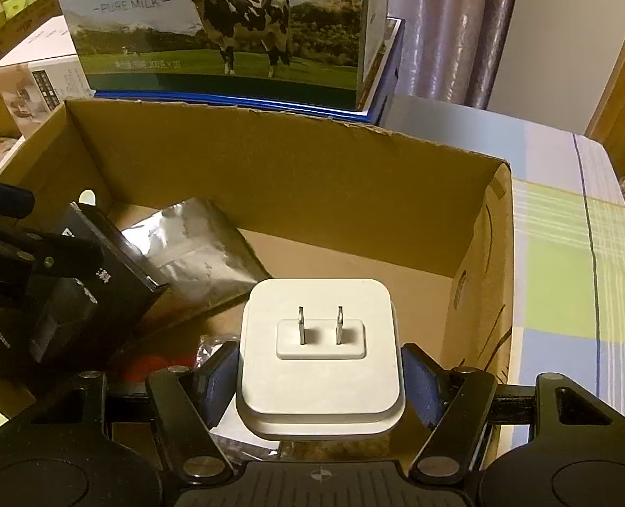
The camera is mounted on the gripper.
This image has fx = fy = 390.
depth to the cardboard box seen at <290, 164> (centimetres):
25.1
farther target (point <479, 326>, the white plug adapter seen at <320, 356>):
point <479, 326>
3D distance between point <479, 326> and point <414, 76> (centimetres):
124.4
